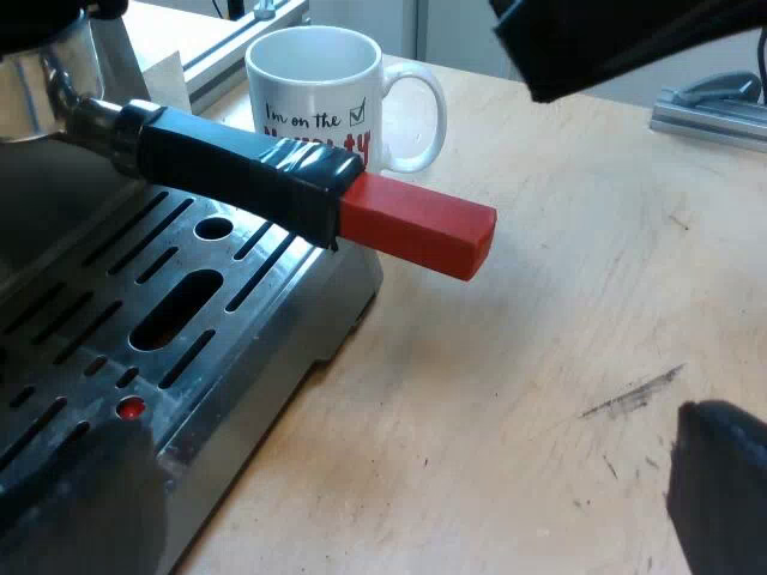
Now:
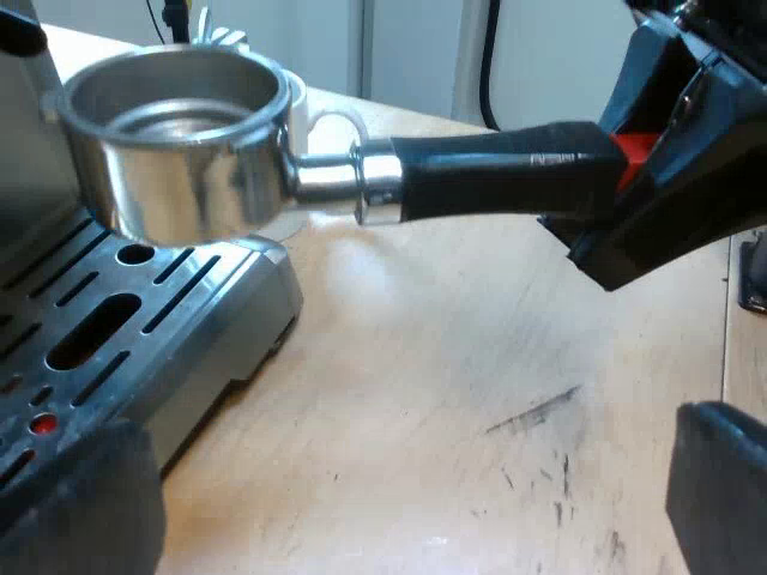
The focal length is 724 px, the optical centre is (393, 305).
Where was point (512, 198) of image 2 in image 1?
moved
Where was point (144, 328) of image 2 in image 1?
[227, 306]
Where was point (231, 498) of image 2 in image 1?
[319, 483]
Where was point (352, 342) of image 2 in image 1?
[434, 319]
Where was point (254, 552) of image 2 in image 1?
[346, 541]
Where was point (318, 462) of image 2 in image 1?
[406, 447]
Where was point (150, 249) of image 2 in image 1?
[228, 223]
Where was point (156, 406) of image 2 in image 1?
[244, 388]
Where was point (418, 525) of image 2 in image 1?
[517, 515]
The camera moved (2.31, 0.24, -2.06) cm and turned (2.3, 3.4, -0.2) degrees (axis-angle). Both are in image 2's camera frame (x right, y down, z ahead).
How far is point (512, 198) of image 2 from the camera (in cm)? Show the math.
In image 1: it moved, so can't triangulate
Estimated depth ≈ 22.6 cm
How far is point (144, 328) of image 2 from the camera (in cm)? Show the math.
In image 1: (227, 306)
Lens distortion: small
With the camera's turn undone = (227, 306) rotated by (-2.3, -3.4, 0.2) degrees = (181, 335)
Disparity in x = 181 − 144 = 37 px
Pixels from centre = 181 − 393 = -212 px
Depth = (focal length × move right − pixels from centre × move ahead) ÷ disparity = (724 × 2.31 − (-212) × (-2.06)) ÷ 37 = (1672.44 − 436.72) ÷ 37 = 1235.72 ÷ 37 = 33.4 cm
